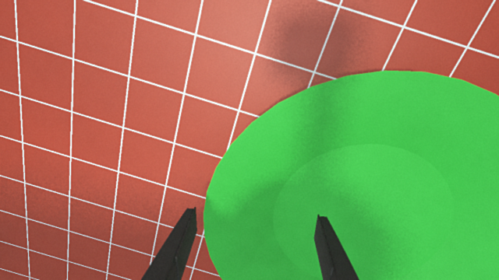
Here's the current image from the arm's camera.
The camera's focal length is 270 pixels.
Between the point at x=233, y=20 and the point at x=291, y=256, the more distant from the lens is the point at x=291, y=256.
The image puts the plate located at x=369, y=178 at a depth of 0.135 meters.
Along the camera's viewing axis, the point at x=289, y=194 is 0.143 meters out.
